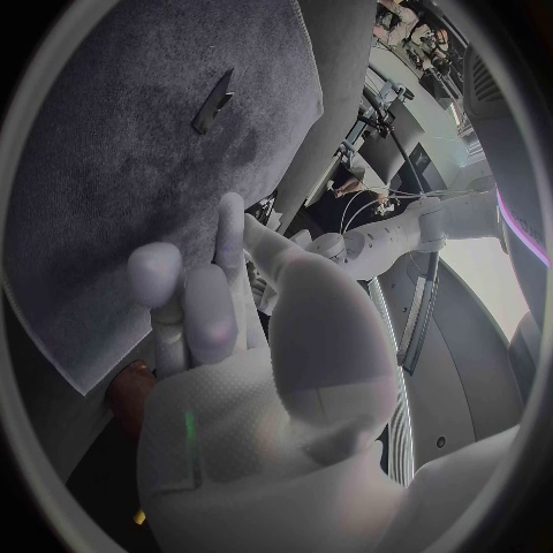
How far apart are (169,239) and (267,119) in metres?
0.132

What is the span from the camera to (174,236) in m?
0.122

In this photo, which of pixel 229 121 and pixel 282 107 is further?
pixel 282 107

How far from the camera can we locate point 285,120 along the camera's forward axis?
147 millimetres

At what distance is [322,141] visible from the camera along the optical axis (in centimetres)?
31.7

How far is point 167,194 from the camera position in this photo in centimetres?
8.9

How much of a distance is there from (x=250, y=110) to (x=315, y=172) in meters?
0.436

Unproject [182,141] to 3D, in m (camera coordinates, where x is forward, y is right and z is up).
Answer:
(0.074, -0.056, 0.068)

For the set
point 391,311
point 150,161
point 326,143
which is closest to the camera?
point 150,161

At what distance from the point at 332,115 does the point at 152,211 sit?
361 mm

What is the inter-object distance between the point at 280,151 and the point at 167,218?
16.5 centimetres

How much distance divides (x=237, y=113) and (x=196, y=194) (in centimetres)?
6.3

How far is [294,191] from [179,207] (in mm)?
373

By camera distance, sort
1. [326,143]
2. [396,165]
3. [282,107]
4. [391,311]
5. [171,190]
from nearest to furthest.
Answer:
[171,190] → [282,107] → [326,143] → [396,165] → [391,311]

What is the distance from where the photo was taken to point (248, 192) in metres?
0.195

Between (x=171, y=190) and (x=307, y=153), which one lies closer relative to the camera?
(x=171, y=190)

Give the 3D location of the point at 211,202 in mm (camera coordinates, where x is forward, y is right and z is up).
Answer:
(142, -61, 59)

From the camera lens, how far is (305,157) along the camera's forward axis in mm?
304

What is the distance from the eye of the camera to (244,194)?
0.627ft

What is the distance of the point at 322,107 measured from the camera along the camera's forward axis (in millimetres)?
180

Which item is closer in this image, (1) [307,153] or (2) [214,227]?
(2) [214,227]

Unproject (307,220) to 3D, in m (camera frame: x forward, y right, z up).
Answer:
(2.394, 0.553, 0.712)

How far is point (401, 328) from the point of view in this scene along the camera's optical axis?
5.552ft
